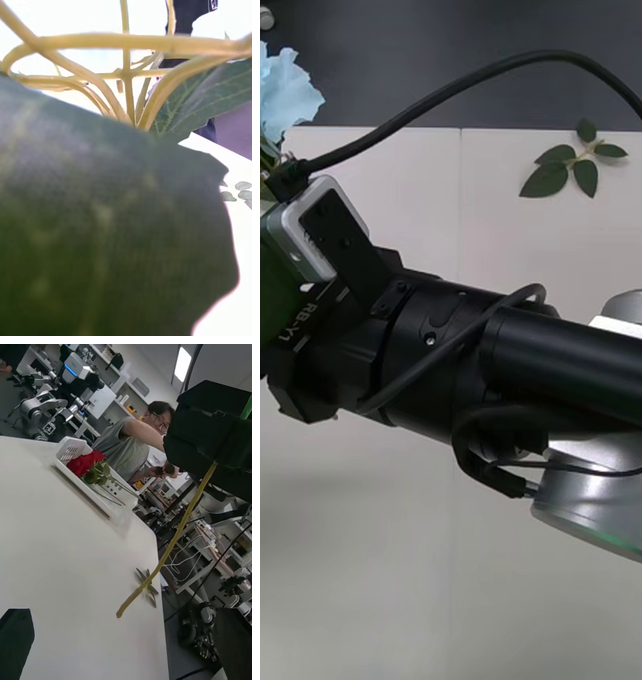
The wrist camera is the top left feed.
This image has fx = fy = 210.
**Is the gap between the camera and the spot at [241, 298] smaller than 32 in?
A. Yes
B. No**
A

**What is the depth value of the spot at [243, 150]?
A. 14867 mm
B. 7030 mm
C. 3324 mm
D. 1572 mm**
D

